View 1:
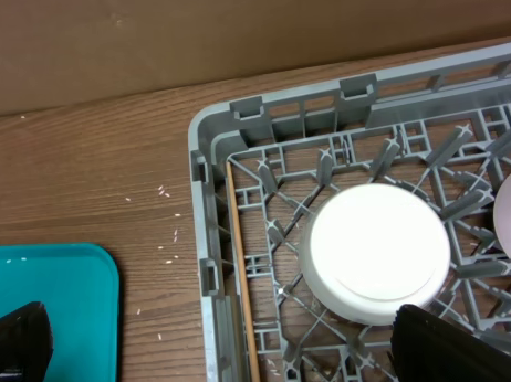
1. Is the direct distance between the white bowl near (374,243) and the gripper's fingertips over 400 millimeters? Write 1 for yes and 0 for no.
0
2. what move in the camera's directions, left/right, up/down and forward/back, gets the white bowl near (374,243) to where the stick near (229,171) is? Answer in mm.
Left: 104 millimeters, up: 60 millimeters, forward: 126 millimeters.
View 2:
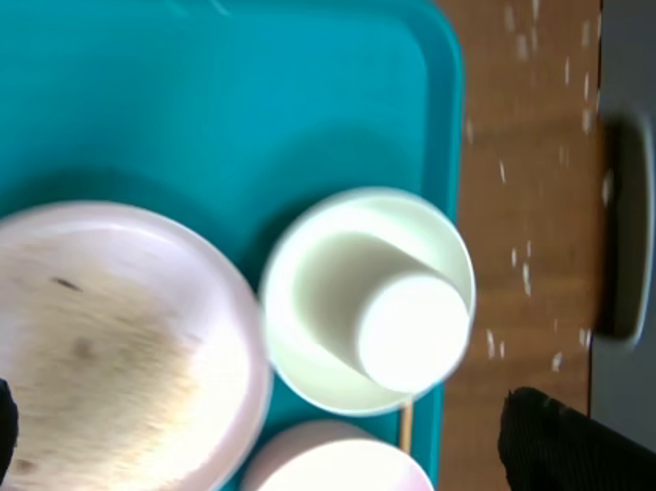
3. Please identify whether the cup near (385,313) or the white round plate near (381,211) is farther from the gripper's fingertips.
The white round plate.
